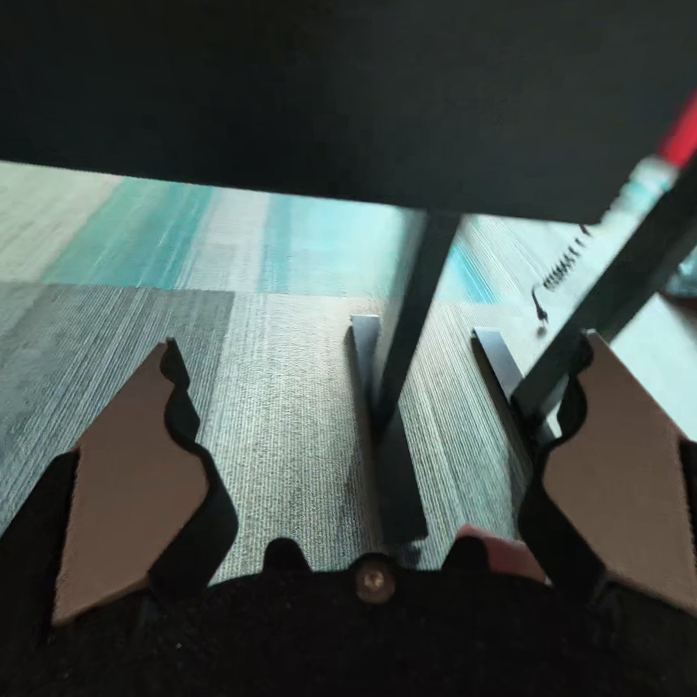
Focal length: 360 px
Query: I want to know how far the spot at pixel (401, 495) is from the spot at pixel (534, 261). Measure in cm.
Result: As the crow flies, the spot at pixel (401, 495) to the spot at pixel (534, 261) is 117.6 cm.
Query: depth of the spot at pixel (361, 60)
Measure in cm.
Result: The distance from the camera to the spot at pixel (361, 60) is 9.2 cm.
Query: How far is the spot at pixel (507, 406) from me, looking through this camera in cm?
Result: The spot at pixel (507, 406) is at a depth of 81.6 cm.
Query: The spot at pixel (547, 161) is how far from the camera in cm?
Result: The estimated depth of the spot at pixel (547, 161) from the camera is 11.6 cm.
Query: Depth comparison between the spot at pixel (401, 495) and the spot at pixel (139, 388): which is farther?
Result: Comparing the spot at pixel (401, 495) with the spot at pixel (139, 388), the object at greater depth is the spot at pixel (401, 495).
